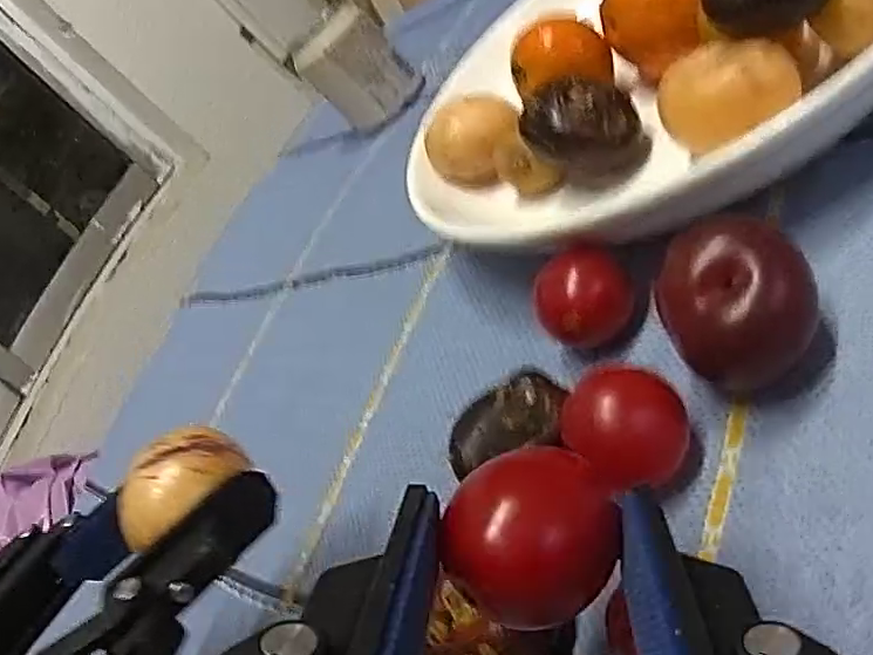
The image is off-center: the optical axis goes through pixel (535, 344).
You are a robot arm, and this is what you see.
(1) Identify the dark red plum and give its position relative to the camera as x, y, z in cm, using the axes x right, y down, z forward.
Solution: (4.6, -0.6, 15.3)
